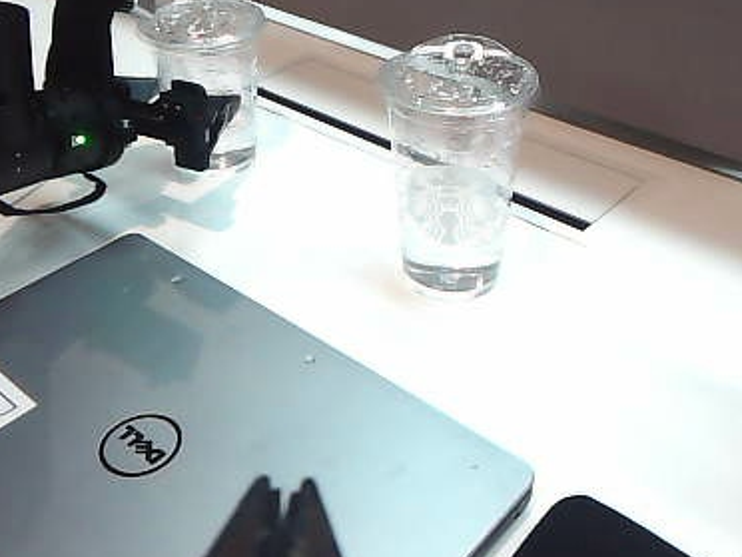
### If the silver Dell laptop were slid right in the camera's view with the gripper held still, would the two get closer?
yes

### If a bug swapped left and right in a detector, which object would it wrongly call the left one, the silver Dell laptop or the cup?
the cup

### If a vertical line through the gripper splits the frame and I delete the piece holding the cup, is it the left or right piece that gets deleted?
right

